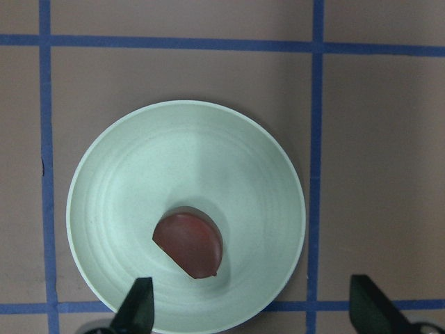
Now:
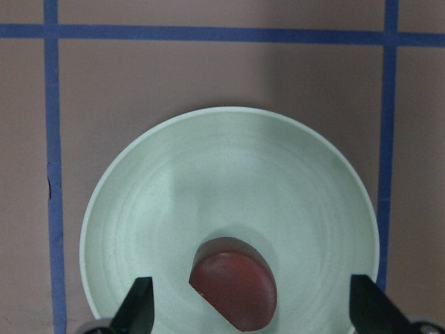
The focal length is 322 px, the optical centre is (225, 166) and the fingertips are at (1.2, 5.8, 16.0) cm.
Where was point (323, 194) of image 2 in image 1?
[264, 173]
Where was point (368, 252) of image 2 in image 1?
[299, 221]
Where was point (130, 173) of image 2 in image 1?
[107, 154]
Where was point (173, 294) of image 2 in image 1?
[143, 254]
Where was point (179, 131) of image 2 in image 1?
[146, 120]
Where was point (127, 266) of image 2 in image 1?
[106, 230]
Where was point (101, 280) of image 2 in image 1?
[84, 241]
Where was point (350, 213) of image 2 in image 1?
[284, 187]
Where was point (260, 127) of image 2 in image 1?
[211, 117]
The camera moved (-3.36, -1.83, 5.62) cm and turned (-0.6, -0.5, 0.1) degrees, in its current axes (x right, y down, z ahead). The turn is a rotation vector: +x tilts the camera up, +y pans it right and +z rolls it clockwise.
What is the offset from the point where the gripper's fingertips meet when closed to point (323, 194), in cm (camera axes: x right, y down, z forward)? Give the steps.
In image 1: (264, 173)
Lens distortion: small
With the camera's turn undone = (264, 173) rotated by (0.6, 0.5, -0.1) degrees = (267, 170)
Shift in x = 267 − 323 = -56 px
Pixels from centre = 267 − 225 = 42 px
Depth = (focal length × move right − pixels from centre × move ahead) / shift = (322 × (-3.36) − 42 × 5.62) / (-56) = (-1081.92 − 236.04) / (-56) = -1317.96 / (-56) = 23.5 cm
Right of the camera = (x − centre x) × depth / focal length = (323 − 225) × 23.5 / 322 = 7.2 cm
Down from the camera = (y − centre y) × depth / focal length = (194 − 166) × 23.5 / 322 = 2.0 cm
From the fingertips = (right, down, depth) − fingertips = (7.2, 2.0, 23.5) − (1.2, 5.8, 16.0) = (6.0, -3.8, 7.5) cm
Between the fingers? no
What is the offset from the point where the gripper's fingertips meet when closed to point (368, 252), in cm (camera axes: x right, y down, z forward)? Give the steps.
In image 1: (299, 221)
Lens distortion: small
With the camera's turn undone = (299, 221) rotated by (0.6, 0.5, -0.1) degrees = (302, 218)
Shift in x = 302 − 368 = -66 px
Pixels from centre = 302 − 225 = 77 px
Depth = (focal length × move right − pixels from centre × move ahead) / shift = (322 × (-3.36) − 77 × 5.62) / (-66) = (-1081.92 − 432.74) / (-66) = -1514.66 / (-66) = 22.9 cm
Right of the camera = (x − centre x) × depth / focal length = (368 − 225) × 22.9 / 322 = 10.2 cm
Down from the camera = (y − centre y) × depth / focal length = (252 − 166) × 22.9 / 322 = 6.1 cm
From the fingertips = (right, down, depth) − fingertips = (10.2, 6.1, 22.9) − (1.2, 5.8, 16.0) = (9.0, 0.3, 6.9) cm
Between the fingers? no
